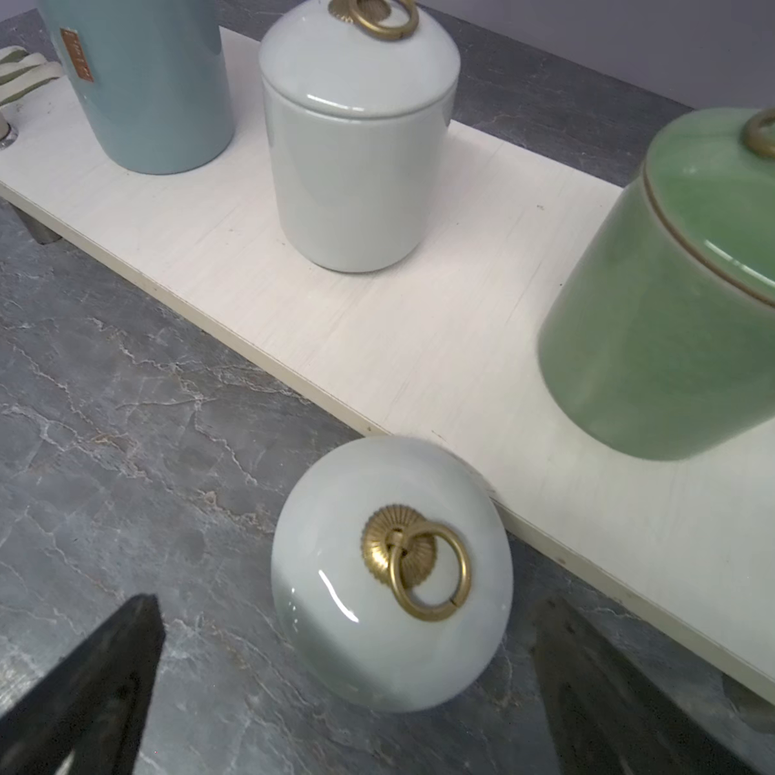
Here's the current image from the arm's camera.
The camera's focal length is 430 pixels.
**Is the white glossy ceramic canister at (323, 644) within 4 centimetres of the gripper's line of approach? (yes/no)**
Yes.

